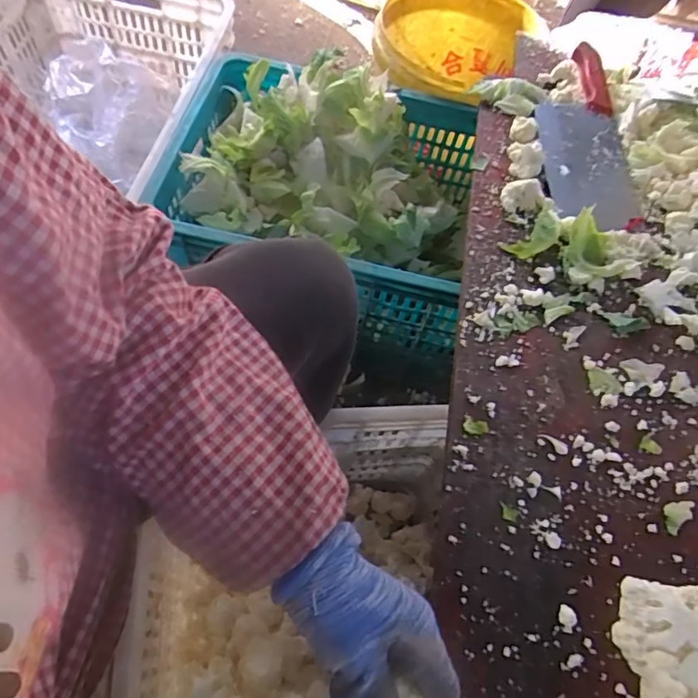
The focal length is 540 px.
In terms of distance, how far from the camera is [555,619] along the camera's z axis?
389 mm

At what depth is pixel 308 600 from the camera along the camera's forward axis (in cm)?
28.8

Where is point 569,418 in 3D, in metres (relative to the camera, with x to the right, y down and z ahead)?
(0.192, 0.060, 0.467)

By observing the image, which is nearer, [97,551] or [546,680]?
[97,551]

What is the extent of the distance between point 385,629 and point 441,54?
1.016 metres

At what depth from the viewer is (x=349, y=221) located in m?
0.748

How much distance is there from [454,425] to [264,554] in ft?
0.720

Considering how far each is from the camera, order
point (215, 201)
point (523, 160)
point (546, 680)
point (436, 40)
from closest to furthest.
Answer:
point (546, 680) → point (523, 160) → point (215, 201) → point (436, 40)

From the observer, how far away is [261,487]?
0.294 m

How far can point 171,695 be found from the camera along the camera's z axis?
1.765 ft

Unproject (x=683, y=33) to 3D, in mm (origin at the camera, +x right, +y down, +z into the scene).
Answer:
(471, -444, 756)

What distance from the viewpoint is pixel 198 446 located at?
0.291 metres

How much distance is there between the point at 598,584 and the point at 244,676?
34.5 centimetres

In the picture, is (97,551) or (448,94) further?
(448,94)

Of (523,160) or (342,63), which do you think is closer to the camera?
(523,160)

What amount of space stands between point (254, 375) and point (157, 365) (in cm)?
5.6

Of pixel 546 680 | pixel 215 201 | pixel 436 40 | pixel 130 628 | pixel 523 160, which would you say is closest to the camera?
pixel 546 680

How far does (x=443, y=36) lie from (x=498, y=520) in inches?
34.85

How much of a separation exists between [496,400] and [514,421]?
23 millimetres

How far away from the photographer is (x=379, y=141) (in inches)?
27.97

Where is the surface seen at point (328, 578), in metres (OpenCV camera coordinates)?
(-0.011, 0.125, 0.293)

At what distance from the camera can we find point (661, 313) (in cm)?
52.1

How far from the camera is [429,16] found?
92.6 cm
